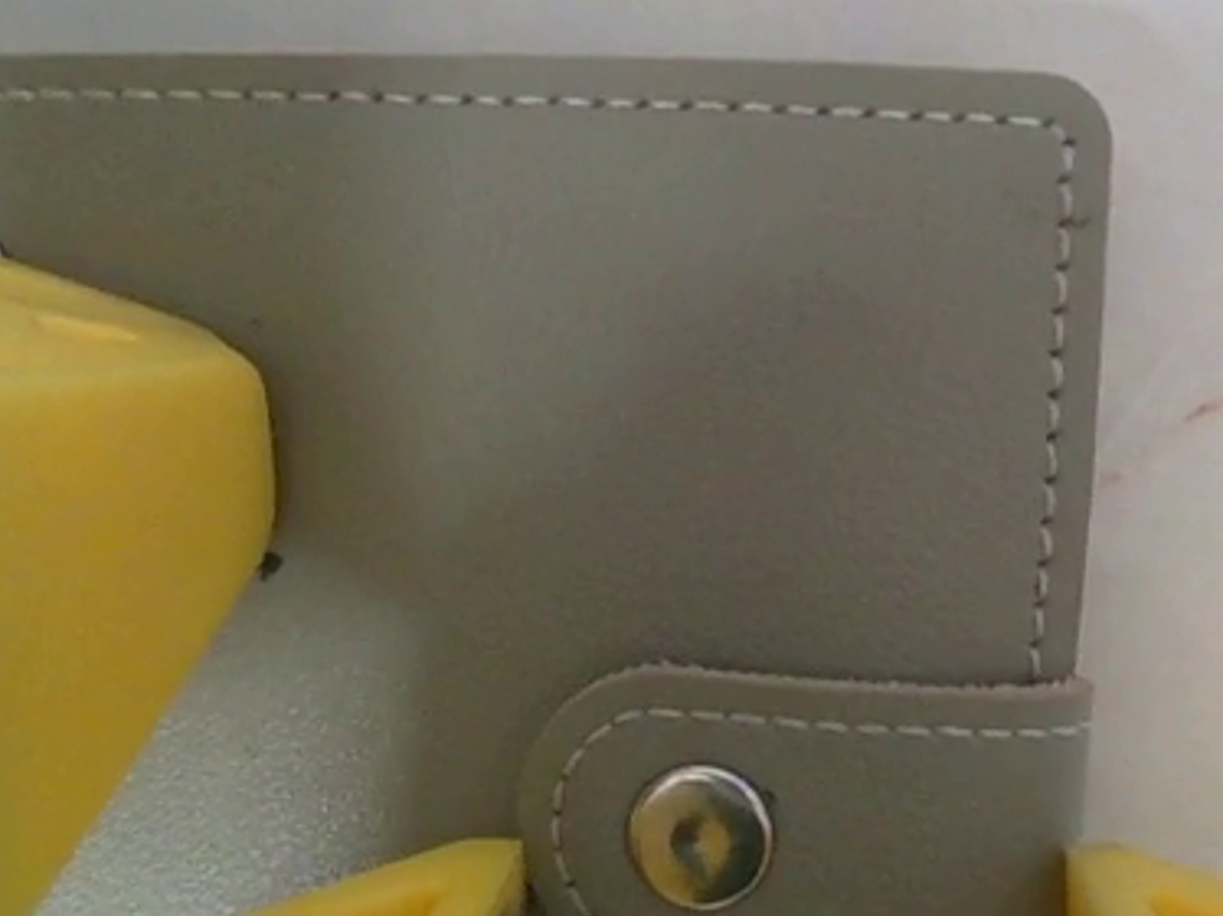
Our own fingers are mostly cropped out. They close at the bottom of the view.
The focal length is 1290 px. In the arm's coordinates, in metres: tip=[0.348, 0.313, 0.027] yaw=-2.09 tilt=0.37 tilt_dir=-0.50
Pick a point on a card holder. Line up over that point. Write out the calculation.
Card holder: at (557, 381)
Spot straight below the gripper: (797, 904)
Error right in the image ≈ -0.016 m
Error up in the image ≈ 0.039 m
Image right, in the arm's axes = (cos(yaw), sin(yaw)) = (cos(-2.09), sin(-2.09)) = (-0.496, -0.868)
Image up, in the arm's axes = (-sin(yaw), cos(yaw)) = (0.868, -0.496)
Move = error right · image right + error up · image up = -0.016 · (-0.496, -0.868) + 0.039 · (0.868, -0.496) = (0.042, -0.005) m
Target = tip + move = (0.348, 0.313) + (0.042, -0.005) = (0.390, 0.308) m
Length of the move = √(0.042² + (-0.005)²) = 0.042 m
Lined up already (within 0.02 m)? 0.042 ≥ 0.02, so no
